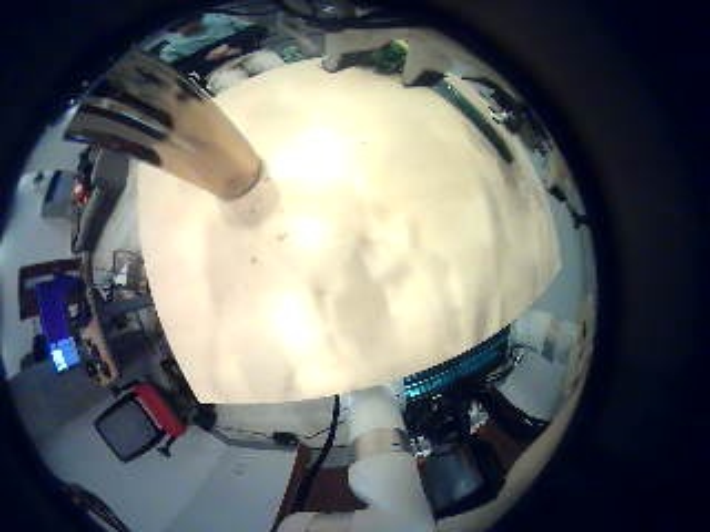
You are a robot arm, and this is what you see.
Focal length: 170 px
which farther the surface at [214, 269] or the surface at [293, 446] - the surface at [293, 446]
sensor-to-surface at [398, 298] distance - 223 millimeters
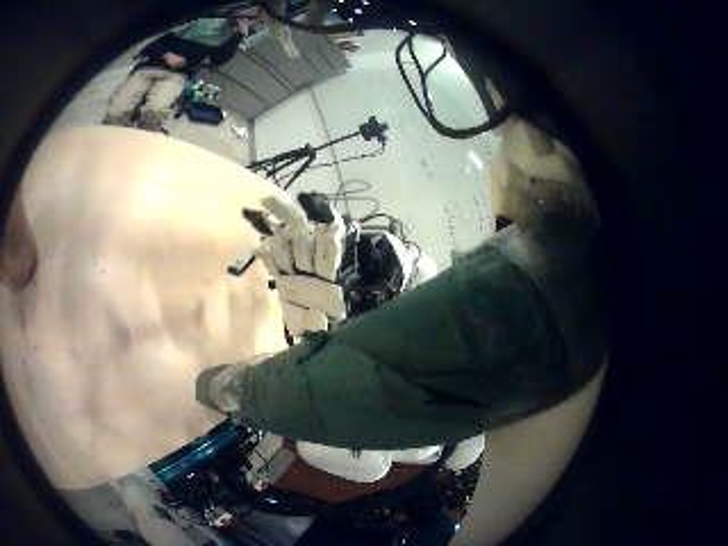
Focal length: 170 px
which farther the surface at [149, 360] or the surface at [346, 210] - the surface at [346, 210]
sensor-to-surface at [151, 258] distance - 267 millimeters
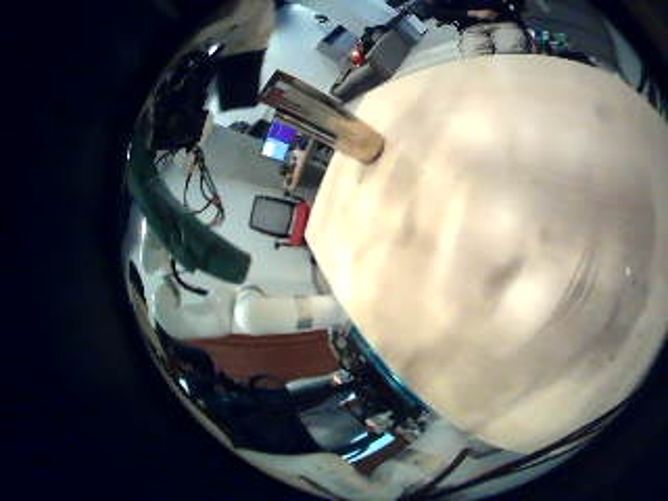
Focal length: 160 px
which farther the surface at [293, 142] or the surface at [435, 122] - the surface at [293, 142]
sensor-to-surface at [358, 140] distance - 355 millimeters
